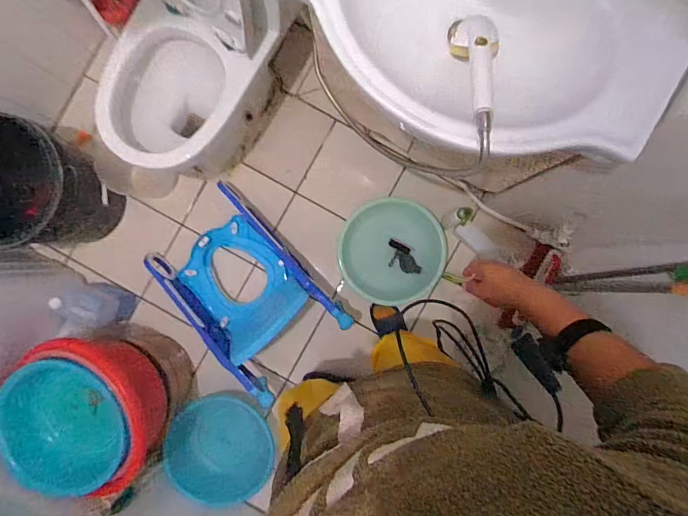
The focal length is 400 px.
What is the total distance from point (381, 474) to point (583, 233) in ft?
3.721

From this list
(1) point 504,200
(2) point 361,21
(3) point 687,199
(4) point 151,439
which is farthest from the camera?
(1) point 504,200

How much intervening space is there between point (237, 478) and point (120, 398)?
56.8cm

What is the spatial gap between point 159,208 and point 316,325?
771 mm

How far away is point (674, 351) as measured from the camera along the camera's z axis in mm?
944

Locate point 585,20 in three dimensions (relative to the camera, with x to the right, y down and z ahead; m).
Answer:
(0.395, -0.389, 0.653)

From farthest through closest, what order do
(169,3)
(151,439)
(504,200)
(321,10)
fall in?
(504,200) > (151,439) > (169,3) > (321,10)

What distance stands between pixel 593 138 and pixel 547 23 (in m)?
0.217

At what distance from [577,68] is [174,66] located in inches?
44.87

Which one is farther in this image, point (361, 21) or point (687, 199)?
point (687, 199)

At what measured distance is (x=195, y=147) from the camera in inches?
46.09

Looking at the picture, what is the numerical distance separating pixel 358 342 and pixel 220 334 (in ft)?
1.671

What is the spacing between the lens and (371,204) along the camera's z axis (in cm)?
145.8

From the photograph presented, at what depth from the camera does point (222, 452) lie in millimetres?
1448

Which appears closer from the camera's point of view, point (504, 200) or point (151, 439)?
point (151, 439)

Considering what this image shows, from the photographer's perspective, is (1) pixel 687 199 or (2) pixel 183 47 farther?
(2) pixel 183 47

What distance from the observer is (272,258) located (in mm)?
1476

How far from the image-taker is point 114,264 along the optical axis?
5.446 feet

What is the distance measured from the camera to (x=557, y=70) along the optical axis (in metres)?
0.697

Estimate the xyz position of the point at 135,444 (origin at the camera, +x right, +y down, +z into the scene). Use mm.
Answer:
(-589, 527, 1139)

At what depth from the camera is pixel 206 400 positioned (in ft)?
4.963

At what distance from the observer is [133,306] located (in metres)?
1.544

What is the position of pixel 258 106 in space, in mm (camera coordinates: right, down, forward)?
(-327, -580, 1539)
